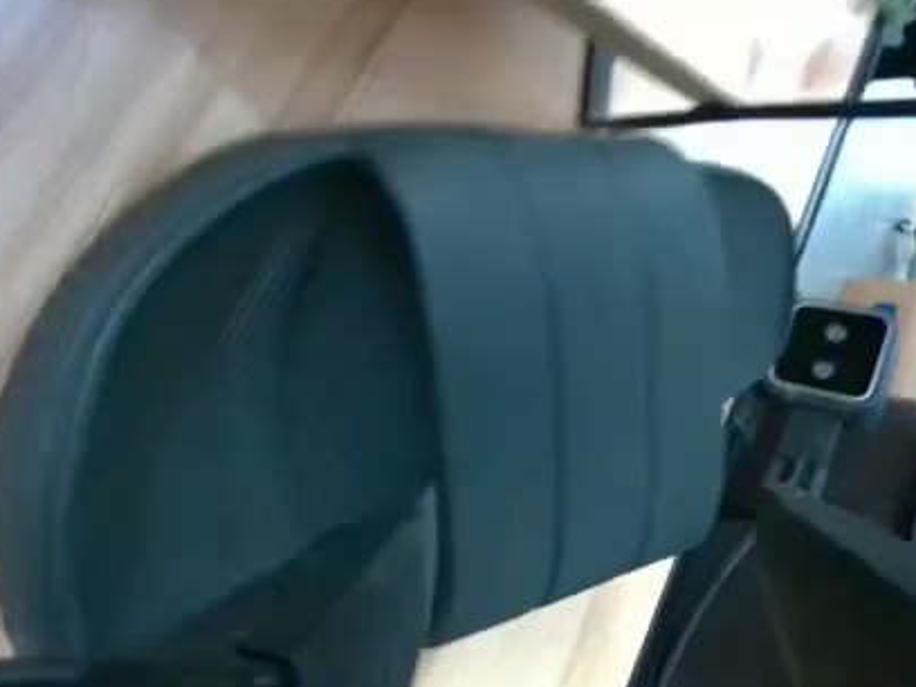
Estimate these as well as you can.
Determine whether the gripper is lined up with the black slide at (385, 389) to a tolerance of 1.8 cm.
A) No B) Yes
A
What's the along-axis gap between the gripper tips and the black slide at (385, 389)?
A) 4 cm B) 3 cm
B
